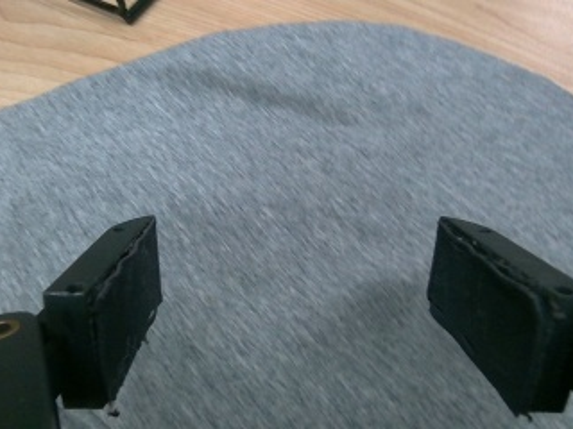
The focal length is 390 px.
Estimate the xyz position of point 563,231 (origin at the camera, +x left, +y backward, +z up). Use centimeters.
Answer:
(-9.4, -13.8, -0.6)

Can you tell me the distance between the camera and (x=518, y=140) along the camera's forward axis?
15.3 cm

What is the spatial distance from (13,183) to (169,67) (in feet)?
0.23

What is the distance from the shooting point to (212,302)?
0.384 feet

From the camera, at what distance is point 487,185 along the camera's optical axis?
14.4cm

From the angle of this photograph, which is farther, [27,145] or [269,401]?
[27,145]

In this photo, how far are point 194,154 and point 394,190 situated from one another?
0.07 meters

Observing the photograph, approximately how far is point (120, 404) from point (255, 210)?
7.0cm

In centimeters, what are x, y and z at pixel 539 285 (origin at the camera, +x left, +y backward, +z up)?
(-4.2, -6.7, -1.2)

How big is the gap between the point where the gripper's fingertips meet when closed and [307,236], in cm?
1.7

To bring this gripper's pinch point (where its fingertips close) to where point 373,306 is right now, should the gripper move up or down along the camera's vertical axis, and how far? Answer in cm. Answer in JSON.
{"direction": "down", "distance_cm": 2.0}

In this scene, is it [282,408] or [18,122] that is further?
[18,122]

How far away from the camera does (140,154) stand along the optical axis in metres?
0.14

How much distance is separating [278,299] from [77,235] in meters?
0.07

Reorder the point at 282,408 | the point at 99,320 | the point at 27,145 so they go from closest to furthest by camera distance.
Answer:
1. the point at 99,320
2. the point at 282,408
3. the point at 27,145

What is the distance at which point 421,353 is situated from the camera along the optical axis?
0.12m

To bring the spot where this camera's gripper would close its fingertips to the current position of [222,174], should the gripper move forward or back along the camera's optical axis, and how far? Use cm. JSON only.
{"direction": "forward", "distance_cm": 2.2}

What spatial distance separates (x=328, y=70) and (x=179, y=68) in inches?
2.33

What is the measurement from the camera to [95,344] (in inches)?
2.46

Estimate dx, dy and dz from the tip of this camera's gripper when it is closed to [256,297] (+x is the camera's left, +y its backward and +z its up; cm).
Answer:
(1.0, -0.6, -1.7)

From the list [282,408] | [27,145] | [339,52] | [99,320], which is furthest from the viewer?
[339,52]

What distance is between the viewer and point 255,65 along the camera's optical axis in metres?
0.15

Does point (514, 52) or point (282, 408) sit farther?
point (514, 52)

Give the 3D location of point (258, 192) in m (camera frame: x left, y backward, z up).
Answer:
(0.010, -0.134, 0.008)

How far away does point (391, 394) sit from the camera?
11.1cm

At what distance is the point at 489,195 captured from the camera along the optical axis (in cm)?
14.2

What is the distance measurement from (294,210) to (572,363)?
8.3 centimetres
